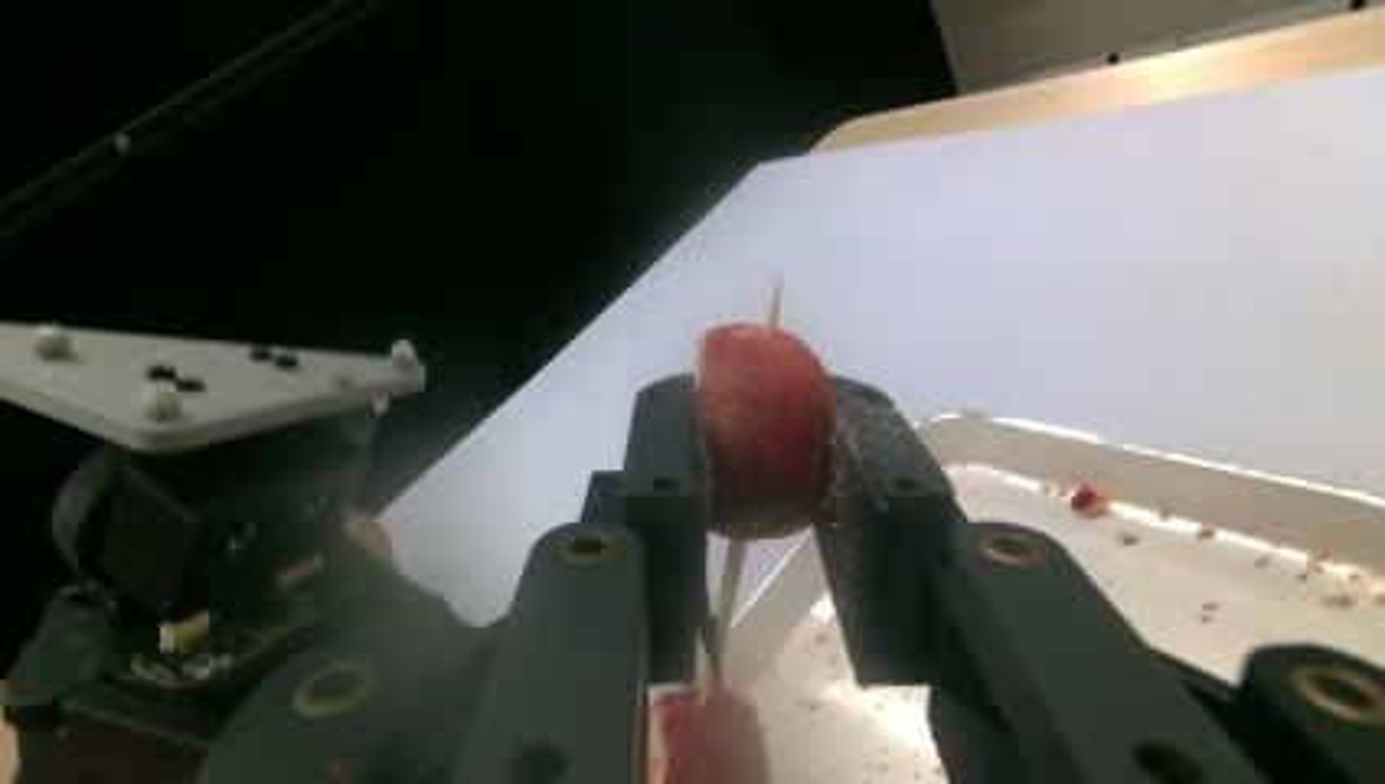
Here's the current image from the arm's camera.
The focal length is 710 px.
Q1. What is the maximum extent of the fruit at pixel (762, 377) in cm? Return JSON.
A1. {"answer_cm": 3.0}

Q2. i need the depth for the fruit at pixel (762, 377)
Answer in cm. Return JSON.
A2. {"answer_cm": 9.5}

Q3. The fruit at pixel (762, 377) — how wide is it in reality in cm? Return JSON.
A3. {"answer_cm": 1.7}

